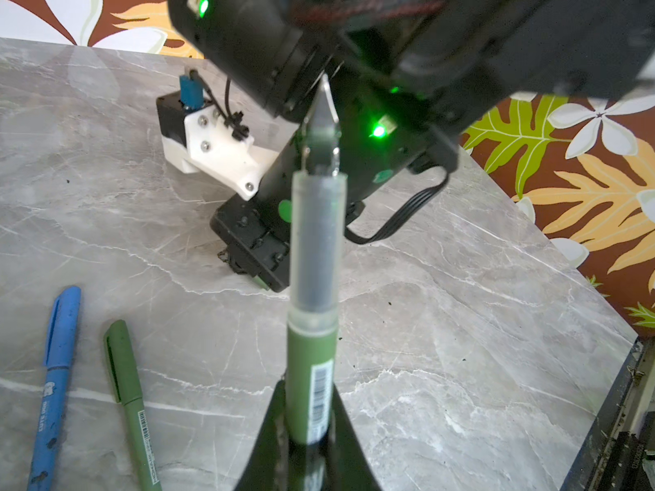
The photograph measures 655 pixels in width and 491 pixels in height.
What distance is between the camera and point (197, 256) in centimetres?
26.9

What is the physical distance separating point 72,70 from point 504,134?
2.618ft

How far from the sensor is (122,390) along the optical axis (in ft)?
0.607

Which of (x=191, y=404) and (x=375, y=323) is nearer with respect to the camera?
(x=191, y=404)

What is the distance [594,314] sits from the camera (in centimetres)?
50.3

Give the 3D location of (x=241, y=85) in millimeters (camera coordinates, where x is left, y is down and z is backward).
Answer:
(40, -69, -124)

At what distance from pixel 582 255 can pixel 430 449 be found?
555 millimetres

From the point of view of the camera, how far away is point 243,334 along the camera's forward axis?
249mm

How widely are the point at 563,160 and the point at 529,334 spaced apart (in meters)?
0.377

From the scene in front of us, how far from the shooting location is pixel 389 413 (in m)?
0.267

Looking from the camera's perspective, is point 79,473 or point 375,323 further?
point 375,323

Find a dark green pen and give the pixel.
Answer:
(311,297)

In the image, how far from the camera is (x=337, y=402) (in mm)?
82

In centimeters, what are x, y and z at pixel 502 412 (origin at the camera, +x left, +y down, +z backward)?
(-18.8, 17.0, -32.1)

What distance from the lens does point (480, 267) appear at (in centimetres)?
45.0

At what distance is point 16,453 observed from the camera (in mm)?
156

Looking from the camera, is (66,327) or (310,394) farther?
(66,327)
